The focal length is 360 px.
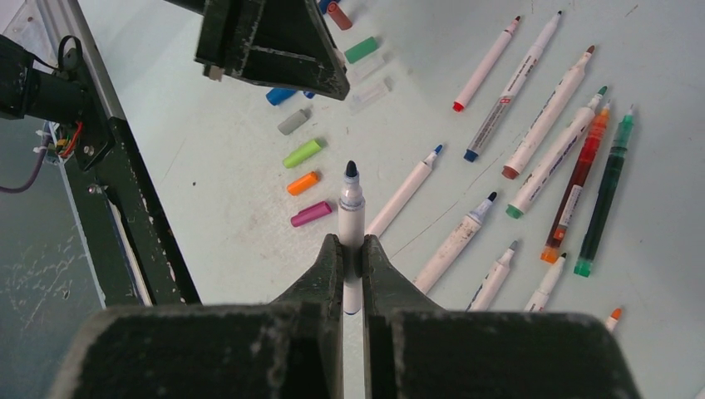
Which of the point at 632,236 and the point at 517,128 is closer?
the point at 632,236

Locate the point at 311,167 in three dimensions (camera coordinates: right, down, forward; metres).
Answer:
(-0.043, -0.032, 0.352)

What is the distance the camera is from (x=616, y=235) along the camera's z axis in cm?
24.3

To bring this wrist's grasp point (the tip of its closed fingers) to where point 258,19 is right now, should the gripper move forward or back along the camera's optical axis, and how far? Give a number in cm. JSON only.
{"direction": "forward", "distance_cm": 3.7}

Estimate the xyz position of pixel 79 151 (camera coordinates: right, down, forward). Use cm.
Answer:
(-39.3, -6.9, 50.4)

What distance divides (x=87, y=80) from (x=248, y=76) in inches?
17.76

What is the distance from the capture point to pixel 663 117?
0.241 meters

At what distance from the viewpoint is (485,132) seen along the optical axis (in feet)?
0.916

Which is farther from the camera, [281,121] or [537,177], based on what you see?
[281,121]

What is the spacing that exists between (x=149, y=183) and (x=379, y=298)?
18.31 inches

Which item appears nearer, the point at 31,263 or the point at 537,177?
the point at 537,177

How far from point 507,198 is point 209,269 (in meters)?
0.311

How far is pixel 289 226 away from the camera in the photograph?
35.4cm

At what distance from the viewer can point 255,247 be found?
368mm

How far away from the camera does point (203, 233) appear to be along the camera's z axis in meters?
0.401

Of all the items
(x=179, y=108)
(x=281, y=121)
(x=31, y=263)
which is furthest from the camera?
(x=31, y=263)

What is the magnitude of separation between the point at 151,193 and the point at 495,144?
1.340ft

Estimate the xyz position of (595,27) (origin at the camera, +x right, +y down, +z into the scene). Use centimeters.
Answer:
(17.9, -12.9, 26.4)

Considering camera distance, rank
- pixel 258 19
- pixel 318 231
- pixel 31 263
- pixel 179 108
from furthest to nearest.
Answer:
pixel 31 263 > pixel 179 108 > pixel 318 231 > pixel 258 19

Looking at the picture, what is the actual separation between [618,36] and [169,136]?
46.4 centimetres

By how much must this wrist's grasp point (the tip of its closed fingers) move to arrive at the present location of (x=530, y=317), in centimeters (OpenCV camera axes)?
(1.8, -0.7, -11.5)

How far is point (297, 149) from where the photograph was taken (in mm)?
361

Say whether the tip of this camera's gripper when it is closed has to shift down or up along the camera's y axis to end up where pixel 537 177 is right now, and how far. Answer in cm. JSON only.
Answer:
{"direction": "up", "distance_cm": 3.4}

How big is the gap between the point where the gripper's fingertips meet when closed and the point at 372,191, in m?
0.176

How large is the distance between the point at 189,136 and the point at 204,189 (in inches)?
2.82

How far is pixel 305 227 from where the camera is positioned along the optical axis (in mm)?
346

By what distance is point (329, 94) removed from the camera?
0.249 m
